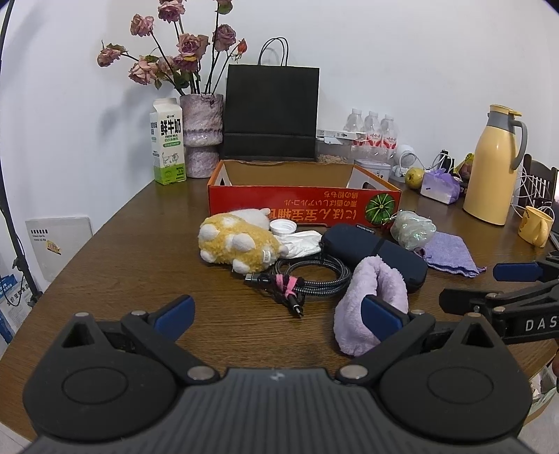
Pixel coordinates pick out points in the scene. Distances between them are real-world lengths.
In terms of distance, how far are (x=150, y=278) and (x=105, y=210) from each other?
0.727 meters

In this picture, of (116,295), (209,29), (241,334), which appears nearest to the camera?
(241,334)

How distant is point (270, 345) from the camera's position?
0.209 metres

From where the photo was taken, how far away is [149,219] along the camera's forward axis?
17.08 inches

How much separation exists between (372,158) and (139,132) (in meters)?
0.765

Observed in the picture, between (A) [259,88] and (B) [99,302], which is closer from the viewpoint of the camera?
(B) [99,302]

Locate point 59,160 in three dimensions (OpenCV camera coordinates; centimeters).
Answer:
(-82.0, -27.2, 69.4)

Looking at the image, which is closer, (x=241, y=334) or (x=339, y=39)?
(x=241, y=334)

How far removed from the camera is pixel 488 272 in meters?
0.313

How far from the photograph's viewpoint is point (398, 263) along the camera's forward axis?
0.929 ft

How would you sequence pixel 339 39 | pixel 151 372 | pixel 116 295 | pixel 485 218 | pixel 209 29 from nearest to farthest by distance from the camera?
pixel 151 372 < pixel 116 295 < pixel 485 218 < pixel 209 29 < pixel 339 39

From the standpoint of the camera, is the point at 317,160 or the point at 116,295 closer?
the point at 116,295

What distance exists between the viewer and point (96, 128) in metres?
0.681

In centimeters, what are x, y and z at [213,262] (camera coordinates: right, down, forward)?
(-8.1, 3.8, 32.2)

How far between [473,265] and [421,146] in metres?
0.682

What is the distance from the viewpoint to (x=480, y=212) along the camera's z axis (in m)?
0.522

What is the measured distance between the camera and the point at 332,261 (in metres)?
0.317

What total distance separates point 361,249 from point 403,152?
64.0cm

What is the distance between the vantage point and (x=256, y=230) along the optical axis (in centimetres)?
28.7

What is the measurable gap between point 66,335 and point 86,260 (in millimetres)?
313

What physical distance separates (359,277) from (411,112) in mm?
834

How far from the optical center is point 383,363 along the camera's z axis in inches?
2.46

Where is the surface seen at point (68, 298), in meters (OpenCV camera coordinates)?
(-0.247, 0.077, 0.227)
